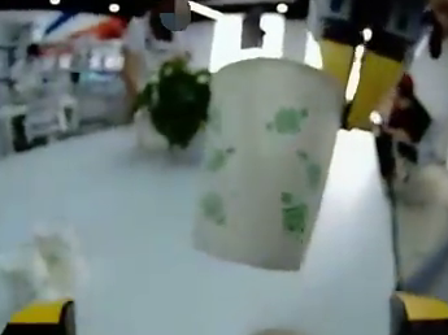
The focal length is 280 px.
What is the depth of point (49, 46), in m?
3.565
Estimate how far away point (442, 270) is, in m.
0.280
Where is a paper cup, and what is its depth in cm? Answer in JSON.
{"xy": [273, 125], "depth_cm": 10.1}
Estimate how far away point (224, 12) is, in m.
4.740
